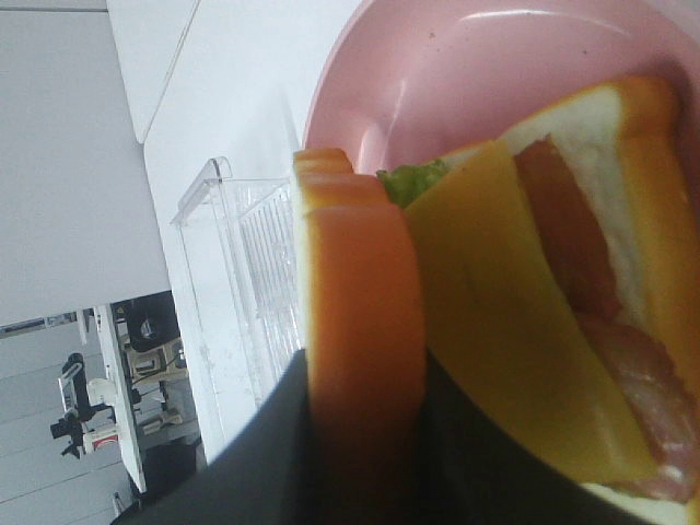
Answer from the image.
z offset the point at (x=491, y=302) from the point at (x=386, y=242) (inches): 2.0
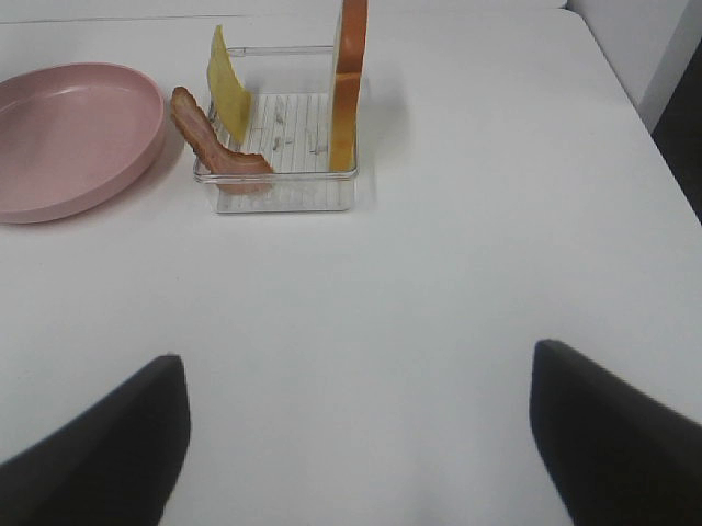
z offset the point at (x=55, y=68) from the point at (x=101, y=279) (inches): 5.4
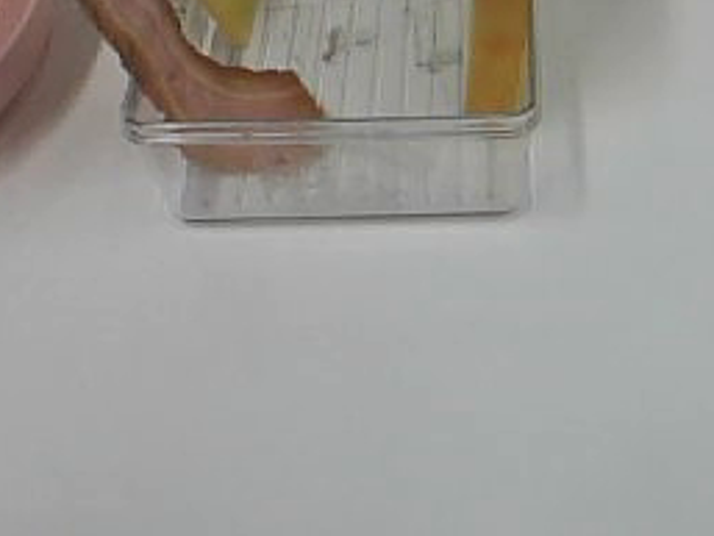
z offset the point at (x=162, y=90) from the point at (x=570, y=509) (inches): 2.7
